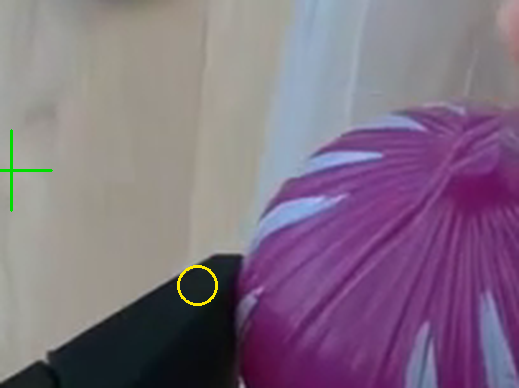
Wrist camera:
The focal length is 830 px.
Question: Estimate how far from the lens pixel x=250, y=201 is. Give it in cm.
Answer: 20.9 cm

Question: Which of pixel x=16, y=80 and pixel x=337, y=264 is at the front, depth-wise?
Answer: pixel x=337, y=264

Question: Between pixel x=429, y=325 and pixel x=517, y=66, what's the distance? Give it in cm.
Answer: 12.2 cm

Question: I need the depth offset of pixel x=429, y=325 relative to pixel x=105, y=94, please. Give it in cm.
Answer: -15.8 cm

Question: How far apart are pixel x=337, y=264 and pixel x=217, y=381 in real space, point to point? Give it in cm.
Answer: 2.0 cm

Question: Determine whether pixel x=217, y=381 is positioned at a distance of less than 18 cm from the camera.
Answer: yep

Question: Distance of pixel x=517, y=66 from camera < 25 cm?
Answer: yep

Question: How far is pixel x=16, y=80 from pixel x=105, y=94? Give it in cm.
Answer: 3.3 cm

